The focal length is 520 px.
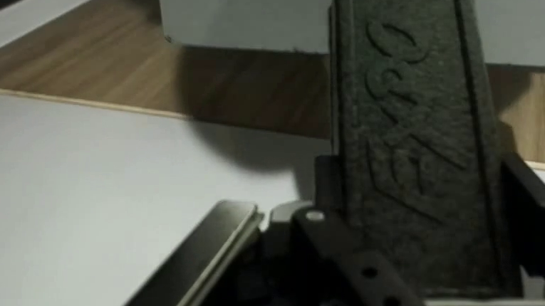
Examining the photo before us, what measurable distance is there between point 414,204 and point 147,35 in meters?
0.699

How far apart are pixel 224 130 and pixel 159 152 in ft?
0.219

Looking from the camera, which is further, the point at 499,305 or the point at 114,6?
the point at 114,6

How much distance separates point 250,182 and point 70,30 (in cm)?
50.9

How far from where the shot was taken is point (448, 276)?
133 mm

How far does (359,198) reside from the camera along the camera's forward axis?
0.142 metres

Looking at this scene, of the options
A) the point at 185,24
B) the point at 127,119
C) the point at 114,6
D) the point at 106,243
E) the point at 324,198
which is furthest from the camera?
the point at 114,6

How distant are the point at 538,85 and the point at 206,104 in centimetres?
36.6

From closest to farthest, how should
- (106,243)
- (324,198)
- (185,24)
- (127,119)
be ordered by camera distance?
1. (324,198)
2. (185,24)
3. (106,243)
4. (127,119)

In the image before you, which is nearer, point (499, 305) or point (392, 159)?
point (499, 305)

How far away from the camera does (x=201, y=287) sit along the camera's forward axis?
10.0 cm

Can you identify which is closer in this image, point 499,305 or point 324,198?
point 499,305

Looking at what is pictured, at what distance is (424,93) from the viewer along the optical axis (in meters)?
0.155

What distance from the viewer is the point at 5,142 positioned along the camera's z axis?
57.7 cm

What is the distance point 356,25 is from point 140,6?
791 millimetres

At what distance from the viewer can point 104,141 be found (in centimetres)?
55.2

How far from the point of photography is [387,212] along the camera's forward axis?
0.462ft

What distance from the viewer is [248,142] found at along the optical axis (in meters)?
0.519

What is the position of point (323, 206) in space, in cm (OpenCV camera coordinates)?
(1.3, 1.3, 12.9)

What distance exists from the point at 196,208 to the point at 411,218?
12.88 inches

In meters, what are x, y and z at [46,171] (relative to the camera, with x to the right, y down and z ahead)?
(-0.212, 0.017, 0.523)

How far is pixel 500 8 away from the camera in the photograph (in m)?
0.234

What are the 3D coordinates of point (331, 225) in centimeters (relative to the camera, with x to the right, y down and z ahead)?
(1.4, 1.6, 11.9)
